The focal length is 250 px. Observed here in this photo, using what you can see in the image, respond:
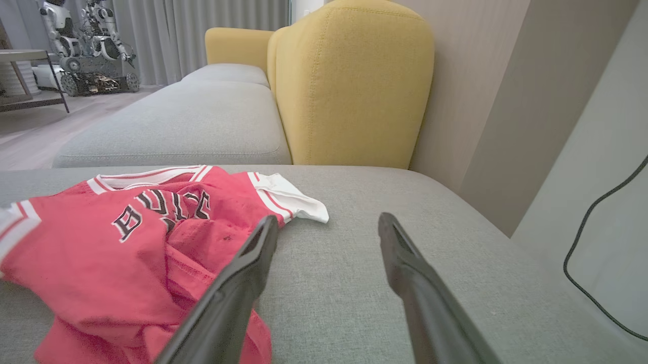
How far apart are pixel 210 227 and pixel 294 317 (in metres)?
0.112

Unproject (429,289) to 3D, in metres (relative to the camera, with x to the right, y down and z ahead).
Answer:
(0.030, 0.025, 0.071)

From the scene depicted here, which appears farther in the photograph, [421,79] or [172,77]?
[172,77]

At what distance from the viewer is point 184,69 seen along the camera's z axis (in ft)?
10.464

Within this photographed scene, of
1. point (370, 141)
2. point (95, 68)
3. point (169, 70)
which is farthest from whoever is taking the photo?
point (169, 70)

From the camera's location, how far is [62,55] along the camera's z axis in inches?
95.88

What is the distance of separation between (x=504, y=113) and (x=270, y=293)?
53.1 cm

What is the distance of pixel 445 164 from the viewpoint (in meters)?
0.582

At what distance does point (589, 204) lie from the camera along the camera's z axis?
1.657 feet

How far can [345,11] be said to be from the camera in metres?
0.485

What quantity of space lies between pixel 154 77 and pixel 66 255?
3932 millimetres

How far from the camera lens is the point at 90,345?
0.157 metres

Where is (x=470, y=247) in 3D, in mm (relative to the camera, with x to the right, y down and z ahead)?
(187, 59, 316)

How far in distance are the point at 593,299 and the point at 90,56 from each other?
3.944 meters

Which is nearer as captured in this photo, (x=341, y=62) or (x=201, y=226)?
(x=201, y=226)

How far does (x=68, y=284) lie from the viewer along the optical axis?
0.167m

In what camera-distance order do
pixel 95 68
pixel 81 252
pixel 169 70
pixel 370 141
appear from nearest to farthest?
pixel 81 252, pixel 370 141, pixel 95 68, pixel 169 70

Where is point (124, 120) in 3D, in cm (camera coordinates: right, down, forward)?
(-55.1, -22.7, 67.1)

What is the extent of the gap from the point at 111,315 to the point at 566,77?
2.436 ft

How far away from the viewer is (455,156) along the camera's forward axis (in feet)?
1.811

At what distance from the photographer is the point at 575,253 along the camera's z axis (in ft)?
1.682

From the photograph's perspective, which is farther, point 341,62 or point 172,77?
point 172,77

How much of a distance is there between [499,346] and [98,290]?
310mm
